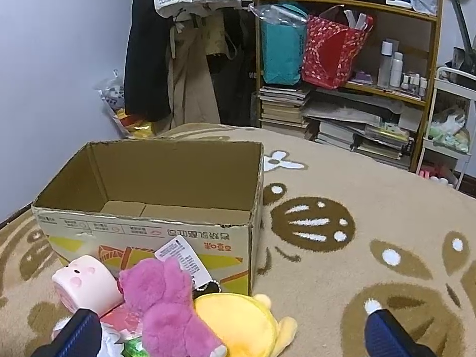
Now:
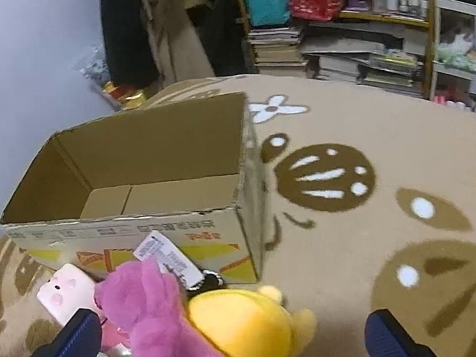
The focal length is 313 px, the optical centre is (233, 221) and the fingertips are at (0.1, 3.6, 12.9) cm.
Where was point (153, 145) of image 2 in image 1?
[176, 172]
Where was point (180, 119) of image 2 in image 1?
[207, 154]
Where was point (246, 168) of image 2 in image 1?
[258, 202]
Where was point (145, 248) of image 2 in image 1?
[166, 250]
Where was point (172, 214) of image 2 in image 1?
[199, 223]
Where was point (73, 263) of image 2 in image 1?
[92, 255]
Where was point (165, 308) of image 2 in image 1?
[181, 296]
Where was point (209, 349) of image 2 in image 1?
[212, 334]
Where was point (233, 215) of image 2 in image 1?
[246, 232]
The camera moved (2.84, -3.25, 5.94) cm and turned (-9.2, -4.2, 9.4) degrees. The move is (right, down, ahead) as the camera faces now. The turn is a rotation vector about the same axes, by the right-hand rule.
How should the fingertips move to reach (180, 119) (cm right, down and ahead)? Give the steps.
In image 1: (207, 154)
Lens distortion: too large to triangulate
Estimated depth ≈ 31.5 cm
Right of the camera ≈ -5.6 cm
Down from the camera ≈ -10.7 cm
From the fingertips = (right, down, depth) - fingertips = (-5.6, -10.7, 31.5) - (0.1, 3.6, 12.9) = (-5.7, -14.3, 18.6) cm
If I closed now, would that point be between the fingertips? no
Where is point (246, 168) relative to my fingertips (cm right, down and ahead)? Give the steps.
In image 1: (258, 202)
Lens distortion: small
Without the rotation = (258, 202) rotated by (9.2, 4.2, -9.4) degrees = (274, 145)
Shift in x = 274 - 246 = 28 px
Pixels from centre = 274 - 233 = 41 px
Depth = (focal length · move right - pixels from centre · move ahead) / shift = (313 · 2.84 - 41 · 5.94) / 28 = (888.92 - 243.54) / 28 = 645.38 / 28 = 23.0 cm
Right of the camera = (x - centre x) · depth / focal length = (246 - 233) · 23.0 / 313 = 1.0 cm
Down from the camera = (y - centre y) · depth / focal length = (168 - 221) · 23.0 / 313 = -3.9 cm
From the fingertips = (right, down, depth) - fingertips = (1.0, -3.9, 23.0) - (0.1, 3.6, 12.9) = (0.9, -7.5, 10.1) cm
If I closed now, would that point be between the fingertips? no
